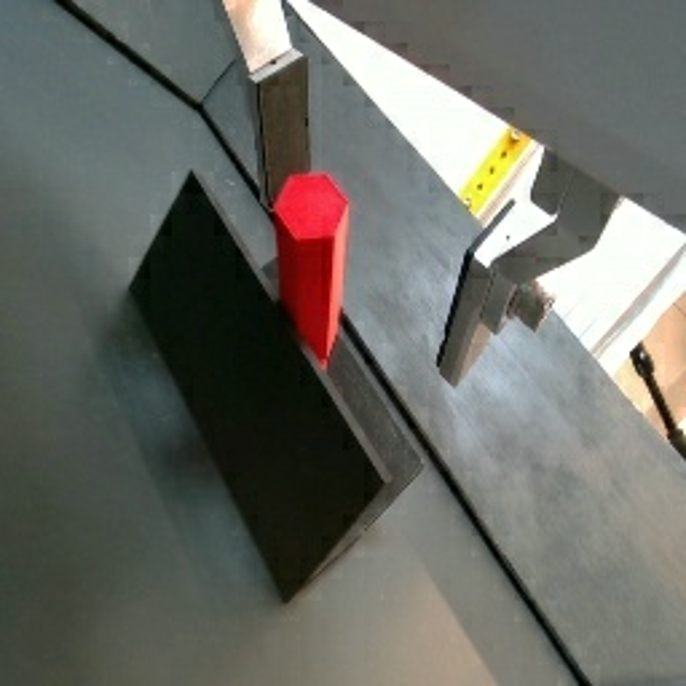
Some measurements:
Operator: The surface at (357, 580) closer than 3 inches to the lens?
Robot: nope
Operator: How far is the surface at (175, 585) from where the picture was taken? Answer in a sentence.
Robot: In this image, the depth of the surface at (175, 585) is roughly 4.5 inches.
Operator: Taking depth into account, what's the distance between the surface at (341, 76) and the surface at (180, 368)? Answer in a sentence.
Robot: A straight line from the surface at (341, 76) to the surface at (180, 368) would be 17.8 inches long.
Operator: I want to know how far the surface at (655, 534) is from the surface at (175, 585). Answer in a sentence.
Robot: The 3D distance between the surface at (655, 534) and the surface at (175, 585) comes to 15.5 inches.
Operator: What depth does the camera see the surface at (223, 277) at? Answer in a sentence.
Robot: The surface at (223, 277) is at a depth of 6.2 inches.
